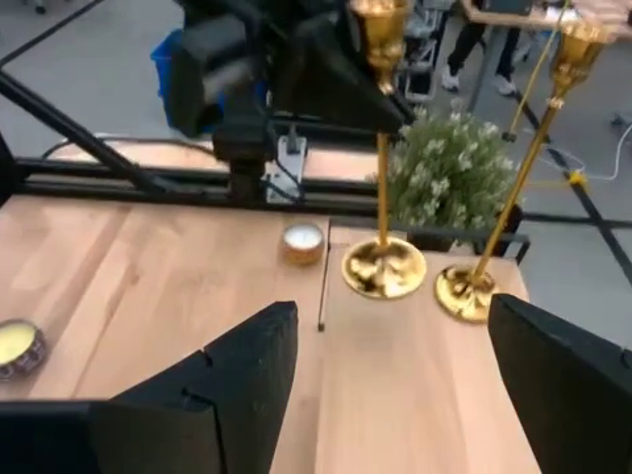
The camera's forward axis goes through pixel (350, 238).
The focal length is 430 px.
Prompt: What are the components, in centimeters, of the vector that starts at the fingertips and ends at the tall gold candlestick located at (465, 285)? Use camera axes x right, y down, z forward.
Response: [9.7, 2.4, 29.5]

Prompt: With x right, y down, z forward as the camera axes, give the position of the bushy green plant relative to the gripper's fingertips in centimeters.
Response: [10.5, -10.5, 38.9]

